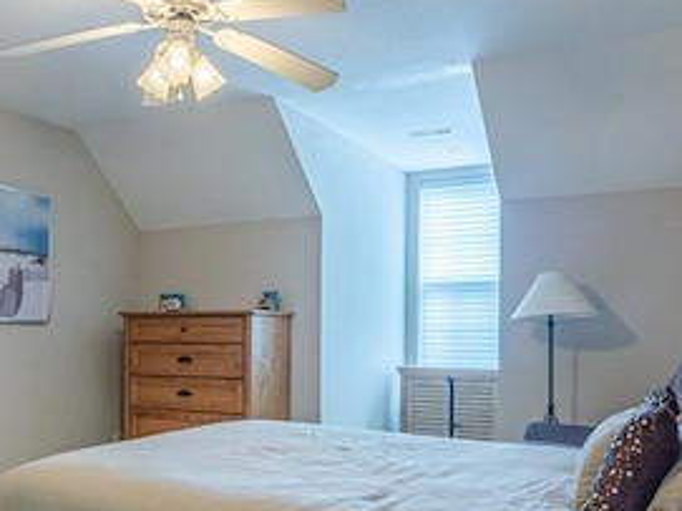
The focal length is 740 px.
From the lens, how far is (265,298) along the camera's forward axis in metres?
4.85

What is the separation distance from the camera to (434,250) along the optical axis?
5833 millimetres

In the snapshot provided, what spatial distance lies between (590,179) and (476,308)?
5.35 ft

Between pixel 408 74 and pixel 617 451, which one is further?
pixel 408 74

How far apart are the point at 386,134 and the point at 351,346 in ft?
4.61

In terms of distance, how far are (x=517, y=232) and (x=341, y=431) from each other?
6.76 ft

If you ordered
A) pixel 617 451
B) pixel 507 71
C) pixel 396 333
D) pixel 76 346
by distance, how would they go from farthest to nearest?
1. pixel 396 333
2. pixel 76 346
3. pixel 507 71
4. pixel 617 451

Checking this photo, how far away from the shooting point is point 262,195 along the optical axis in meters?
4.80

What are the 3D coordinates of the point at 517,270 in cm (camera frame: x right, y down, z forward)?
(96, 11, 437)

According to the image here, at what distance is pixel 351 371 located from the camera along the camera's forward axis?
5043mm

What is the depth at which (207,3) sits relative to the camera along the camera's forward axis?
230cm

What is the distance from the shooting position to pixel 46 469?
181cm

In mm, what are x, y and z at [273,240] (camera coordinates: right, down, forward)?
(-471, -86, 4920)

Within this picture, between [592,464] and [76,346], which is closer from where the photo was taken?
[592,464]

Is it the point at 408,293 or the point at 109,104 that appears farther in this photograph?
the point at 408,293

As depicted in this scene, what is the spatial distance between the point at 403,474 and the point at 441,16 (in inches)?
77.8

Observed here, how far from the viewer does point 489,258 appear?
5.61 metres

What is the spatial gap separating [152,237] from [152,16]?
10.2 feet

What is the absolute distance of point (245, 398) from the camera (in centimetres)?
421

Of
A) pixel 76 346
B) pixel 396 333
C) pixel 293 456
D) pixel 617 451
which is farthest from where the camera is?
pixel 396 333

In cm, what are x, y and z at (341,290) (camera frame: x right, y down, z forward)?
(-2, 25, 500)

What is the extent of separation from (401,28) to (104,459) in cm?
223

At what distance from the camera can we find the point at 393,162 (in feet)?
18.6
